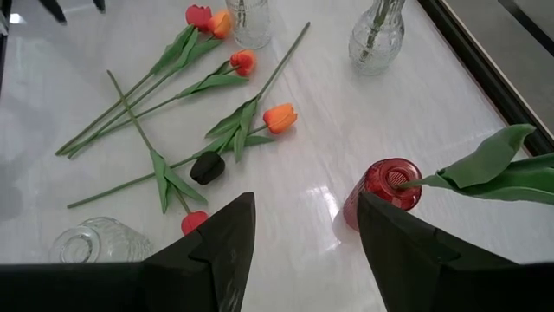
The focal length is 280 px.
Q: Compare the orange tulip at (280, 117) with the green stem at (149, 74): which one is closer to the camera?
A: The orange tulip.
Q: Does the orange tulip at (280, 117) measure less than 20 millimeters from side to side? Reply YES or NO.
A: NO.
